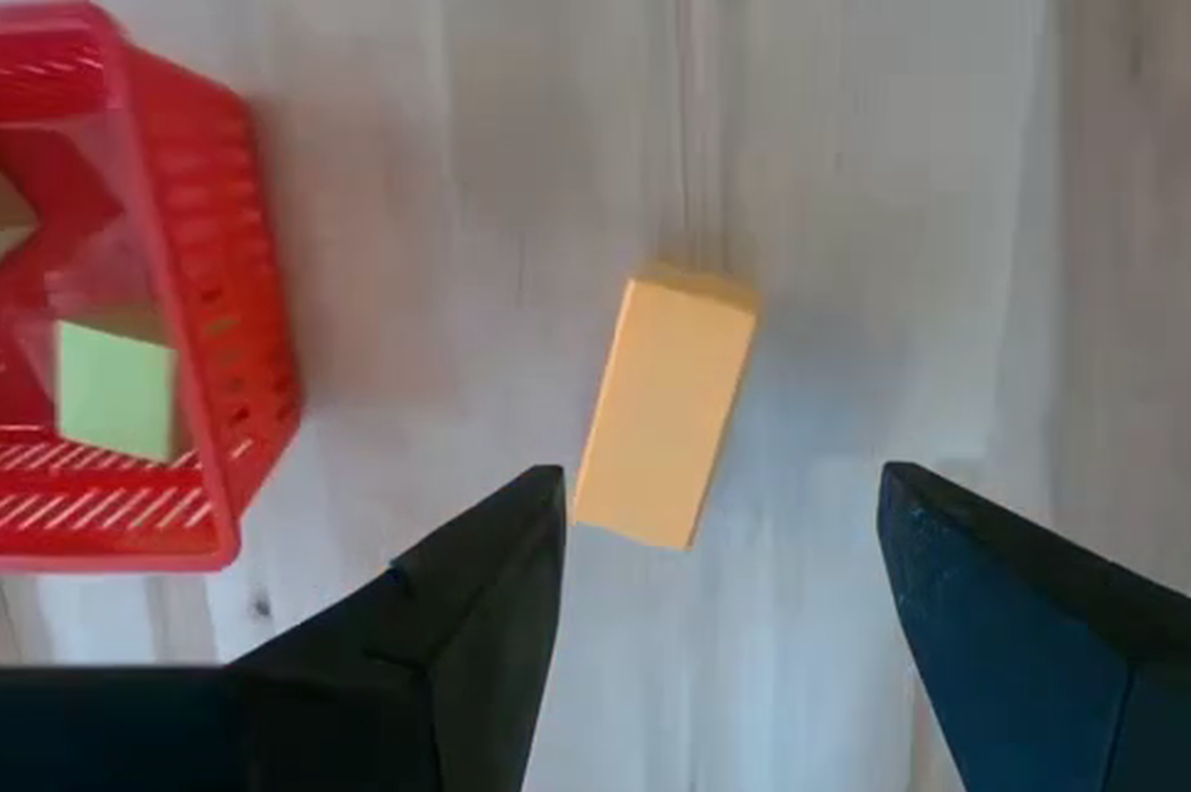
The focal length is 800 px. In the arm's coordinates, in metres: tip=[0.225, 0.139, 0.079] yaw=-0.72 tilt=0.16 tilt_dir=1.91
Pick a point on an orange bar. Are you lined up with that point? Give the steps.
Orange bar: pixel (665, 409)
Spot straight below the gripper: (751, 371)
Offset right in the picture ≈ -0.019 m
Offset up in the picture ≈ -0.009 m
Picture right, in the arm's axes = (cos(yaw), sin(yaw)) = (cos(-0.72), sin(-0.72)) = (0.752, -0.659)
Picture up, in the arm's axes = (-sin(yaw), cos(yaw)) = (0.659, 0.752)
Move = offset right * picture right + offset up * picture up = -0.019 * (0.752, -0.659) + (-0.009) * (0.659, 0.752) = (-0.020, 0.006) m
Goal = tip + move = (0.225, 0.139) + (-0.020, 0.006) = (0.205, 0.145) m
Length of the move = sqrt((-0.020)^2 + 0.006^2) = 0.021 m
Lined up (within 0.02 m)? 0.021 >= 0.02, so no
